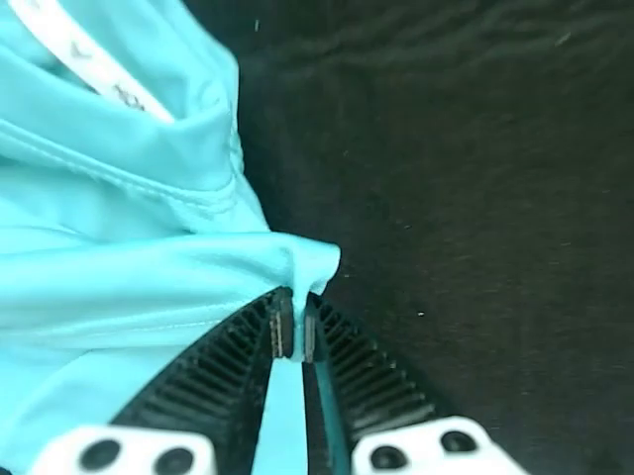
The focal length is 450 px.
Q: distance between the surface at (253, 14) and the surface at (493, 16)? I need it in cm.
6.9
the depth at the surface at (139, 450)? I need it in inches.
2.9
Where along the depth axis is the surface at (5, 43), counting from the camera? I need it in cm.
10.7
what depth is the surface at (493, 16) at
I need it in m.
0.128
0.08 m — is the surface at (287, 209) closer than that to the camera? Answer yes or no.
No
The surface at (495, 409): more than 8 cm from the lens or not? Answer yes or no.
Yes
